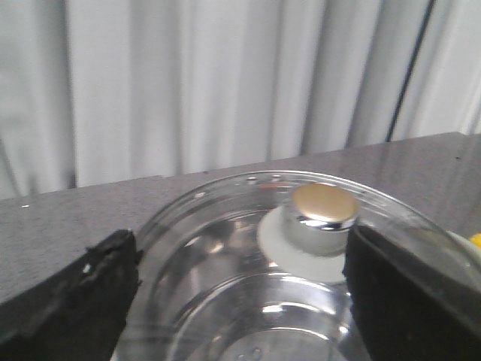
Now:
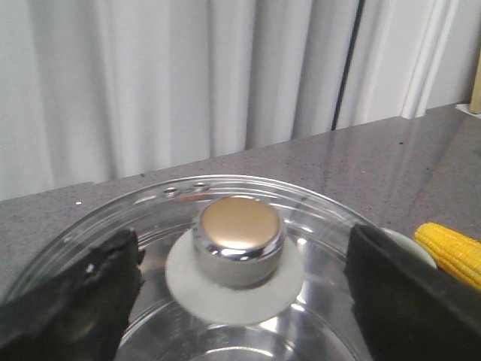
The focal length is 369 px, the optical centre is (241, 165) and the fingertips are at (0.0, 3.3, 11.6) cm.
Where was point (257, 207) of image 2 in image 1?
[338, 192]
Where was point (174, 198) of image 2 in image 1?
[255, 185]
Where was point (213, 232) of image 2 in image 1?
[304, 206]
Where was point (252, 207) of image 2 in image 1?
[334, 192]
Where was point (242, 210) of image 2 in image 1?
[326, 193]
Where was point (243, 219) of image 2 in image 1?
[327, 200]
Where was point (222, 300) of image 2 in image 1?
[305, 262]
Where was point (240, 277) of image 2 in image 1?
[322, 245]
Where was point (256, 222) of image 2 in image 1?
[337, 203]
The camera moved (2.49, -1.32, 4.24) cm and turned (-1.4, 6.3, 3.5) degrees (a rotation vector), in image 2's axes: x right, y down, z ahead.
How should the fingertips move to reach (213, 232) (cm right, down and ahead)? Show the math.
Match in image 1: (304, 206)
Lens distortion: small
With the camera's turn undone = (304, 206) rotated by (1.4, -6.3, -3.5) degrees = (265, 194)
Disparity in x = 265 - 213 = 52 px
Pixels from centre = 265 - 241 = 24 px
Depth = (focal length * move right - pixels from centre * move ahead) / disparity = (369 * 2.49 - 24 * 4.24) / 52 = (918.81 - 101.76) / 52 = 817.05 / 52 = 15.7 cm
Right of the camera = (x - centre x) * depth / focal length = (213 - 241) * 15.7 / 369 = -1.2 cm
Down from the camera = (y - centre y) * depth / focal length = (232 - 165) * 15.7 / 369 = 2.9 cm
Offset = (right, down, depth) - fingertips = (-1.2, 2.9, 15.7) - (0.0, 3.3, 11.6) = (-1.2, -0.4, 4.1) cm
If I closed now, would that point be between the fingertips? no
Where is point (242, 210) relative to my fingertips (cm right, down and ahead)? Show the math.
Match in image 1: (326, 193)
Lens distortion: small
With the camera's turn undone = (326, 193) rotated by (1.4, -6.3, -3.5) degrees = (285, 180)
Disparity in x = 285 - 242 = 43 px
Pixels from centre = 285 - 241 = 44 px
Depth = (focal length * move right - pixels from centre * move ahead) / disparity = (369 * 2.49 - 44 * 4.24) / 43 = (918.81 - 186.56) / 43 = 732.25 / 43 = 17.0 cm
Right of the camera = (x - centre x) * depth / focal length = (242 - 241) * 17.0 / 369 = 0.0 cm
Down from the camera = (y - centre y) * depth / focal length = (210 - 165) * 17.0 / 369 = 2.1 cm
Offset = (right, down, depth) - fingertips = (0.0, 2.1, 17.0) - (0.0, 3.3, 11.6) = (0.0, -1.2, 5.4) cm
If I closed now, would that point be between the fingertips? no
